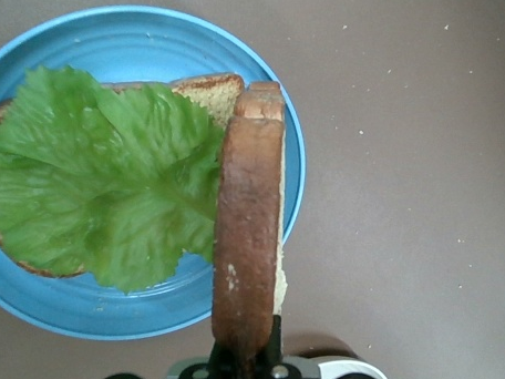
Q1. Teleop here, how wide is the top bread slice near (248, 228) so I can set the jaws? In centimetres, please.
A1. Roughly 1.8 cm

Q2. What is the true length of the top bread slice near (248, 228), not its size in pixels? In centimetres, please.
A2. Roughly 9.4 cm

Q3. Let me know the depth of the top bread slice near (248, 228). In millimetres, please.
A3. Roughly 115 mm

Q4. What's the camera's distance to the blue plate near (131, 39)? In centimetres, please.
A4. Roughly 23.0 cm

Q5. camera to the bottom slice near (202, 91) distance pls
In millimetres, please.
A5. Roughly 243 mm

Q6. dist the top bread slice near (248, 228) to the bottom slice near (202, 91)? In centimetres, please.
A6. Roughly 14.7 cm

